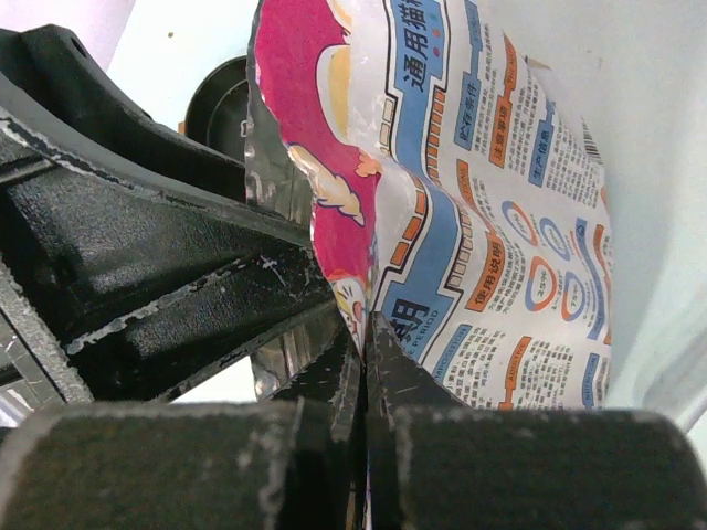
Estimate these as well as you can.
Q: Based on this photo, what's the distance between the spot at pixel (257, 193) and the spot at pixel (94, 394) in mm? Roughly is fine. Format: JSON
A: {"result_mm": 68}
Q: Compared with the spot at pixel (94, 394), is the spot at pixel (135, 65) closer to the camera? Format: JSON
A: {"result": false}
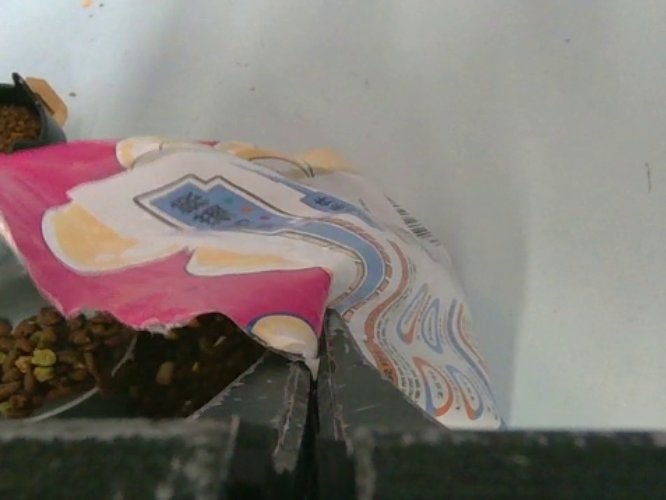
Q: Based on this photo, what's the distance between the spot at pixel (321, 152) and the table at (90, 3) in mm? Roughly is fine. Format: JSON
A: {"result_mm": 342}
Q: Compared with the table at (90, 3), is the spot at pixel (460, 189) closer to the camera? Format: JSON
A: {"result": true}
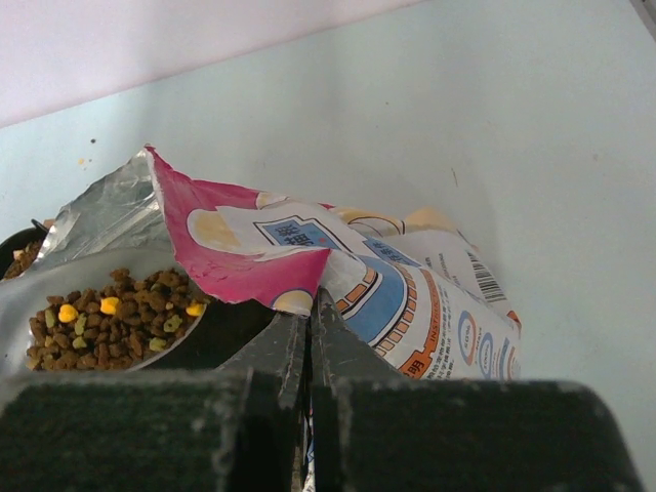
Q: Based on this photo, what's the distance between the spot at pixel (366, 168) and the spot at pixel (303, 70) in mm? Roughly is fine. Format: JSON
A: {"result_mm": 215}
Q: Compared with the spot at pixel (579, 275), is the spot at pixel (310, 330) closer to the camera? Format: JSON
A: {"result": true}
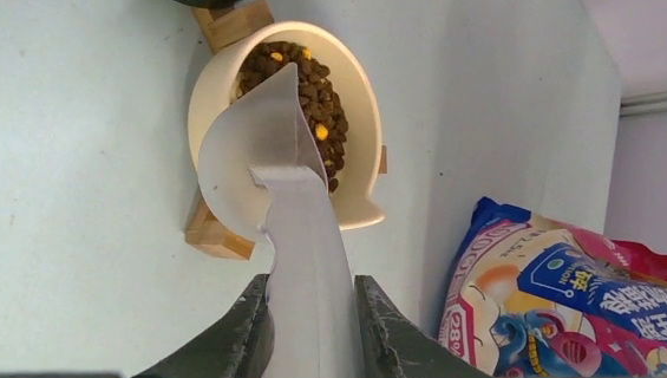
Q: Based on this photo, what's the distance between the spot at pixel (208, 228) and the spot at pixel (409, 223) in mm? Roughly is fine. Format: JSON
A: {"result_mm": 222}
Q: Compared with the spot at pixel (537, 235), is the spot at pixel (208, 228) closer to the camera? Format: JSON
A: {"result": true}
